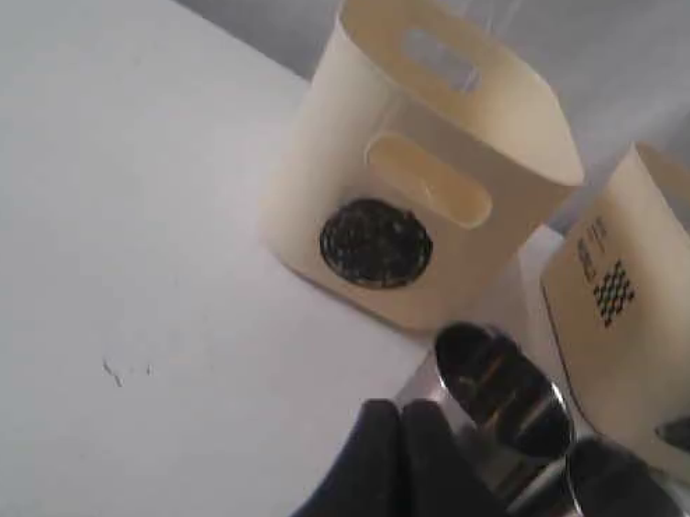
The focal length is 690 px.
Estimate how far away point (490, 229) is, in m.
0.414
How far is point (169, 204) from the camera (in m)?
0.438
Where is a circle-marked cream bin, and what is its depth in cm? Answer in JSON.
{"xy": [412, 221], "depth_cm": 41.2}
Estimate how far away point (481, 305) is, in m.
0.553
